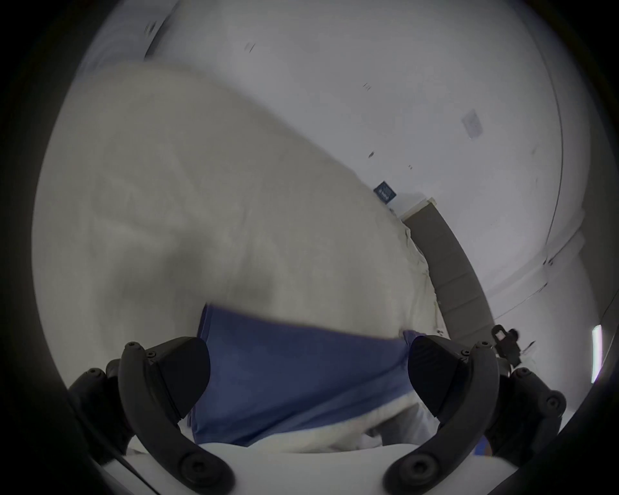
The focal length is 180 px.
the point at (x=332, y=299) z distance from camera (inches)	12.9
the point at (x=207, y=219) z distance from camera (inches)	9.0
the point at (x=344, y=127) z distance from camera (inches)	35.3
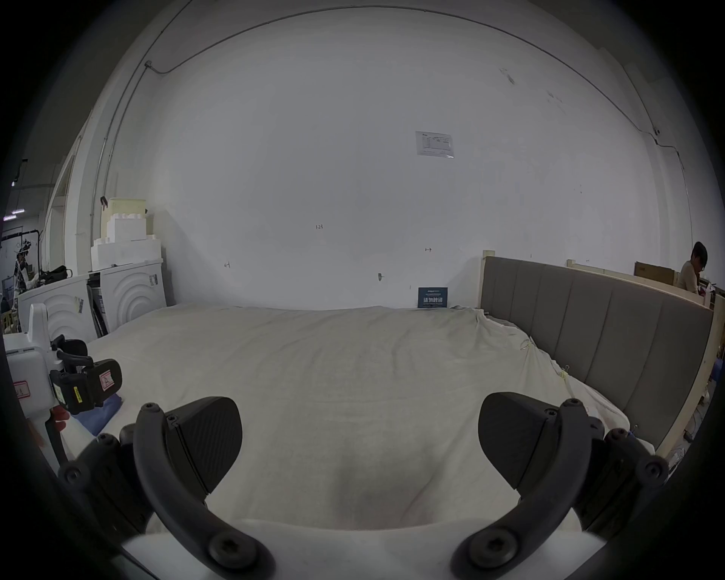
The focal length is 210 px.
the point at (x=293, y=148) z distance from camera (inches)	41.5
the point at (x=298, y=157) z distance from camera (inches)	41.9
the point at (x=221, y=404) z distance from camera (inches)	2.7
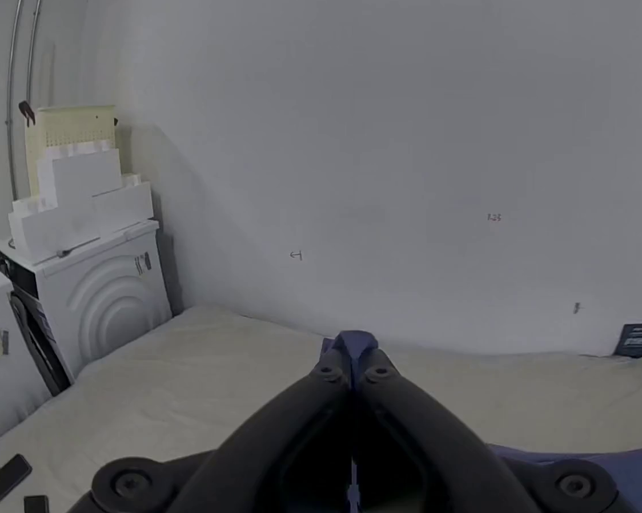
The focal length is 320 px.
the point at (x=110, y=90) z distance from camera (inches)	50.1
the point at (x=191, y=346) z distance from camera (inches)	40.2
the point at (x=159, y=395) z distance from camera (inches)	31.6
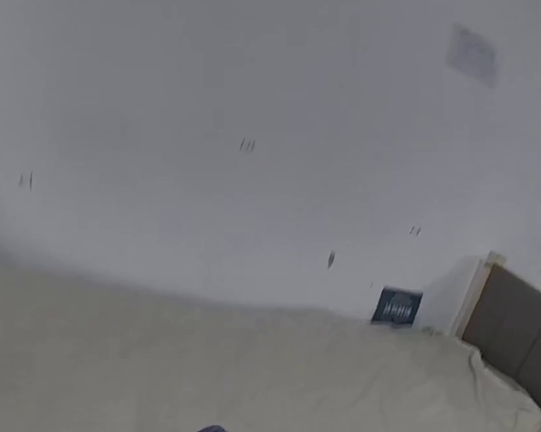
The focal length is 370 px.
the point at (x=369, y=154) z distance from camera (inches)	43.6
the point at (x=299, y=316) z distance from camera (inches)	43.0
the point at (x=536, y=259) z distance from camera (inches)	52.4
